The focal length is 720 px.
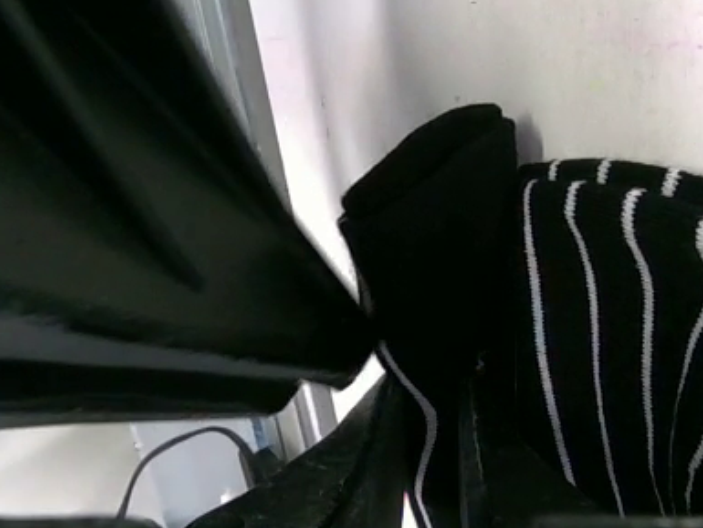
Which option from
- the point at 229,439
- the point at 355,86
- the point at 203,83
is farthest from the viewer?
the point at 229,439

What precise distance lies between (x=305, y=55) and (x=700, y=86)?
0.378 feet

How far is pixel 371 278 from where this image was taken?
127mm

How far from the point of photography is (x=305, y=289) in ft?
0.40

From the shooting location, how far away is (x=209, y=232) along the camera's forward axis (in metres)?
0.11

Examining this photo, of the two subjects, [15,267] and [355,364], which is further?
[355,364]

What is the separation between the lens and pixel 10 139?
99mm

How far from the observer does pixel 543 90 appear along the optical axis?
115mm

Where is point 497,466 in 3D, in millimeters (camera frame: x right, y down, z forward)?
(19, 26, 91)

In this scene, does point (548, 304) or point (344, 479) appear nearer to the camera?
point (344, 479)

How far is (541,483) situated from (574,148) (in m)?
0.06

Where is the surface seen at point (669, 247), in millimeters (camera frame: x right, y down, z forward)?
(42, -2, 91)

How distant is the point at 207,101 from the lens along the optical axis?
0.377 ft

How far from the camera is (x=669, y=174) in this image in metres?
0.10

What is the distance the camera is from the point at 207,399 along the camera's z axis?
0.13 metres

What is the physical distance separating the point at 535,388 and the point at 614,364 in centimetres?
1.9

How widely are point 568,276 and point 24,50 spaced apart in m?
0.08

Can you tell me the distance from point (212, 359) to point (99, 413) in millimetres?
24

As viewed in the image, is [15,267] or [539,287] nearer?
[15,267]

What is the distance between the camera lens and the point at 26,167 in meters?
0.10

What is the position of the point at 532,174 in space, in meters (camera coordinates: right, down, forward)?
(0.030, -0.015, 0.119)

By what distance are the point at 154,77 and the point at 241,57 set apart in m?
0.11

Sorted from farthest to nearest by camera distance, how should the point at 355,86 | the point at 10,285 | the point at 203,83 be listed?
1. the point at 355,86
2. the point at 203,83
3. the point at 10,285
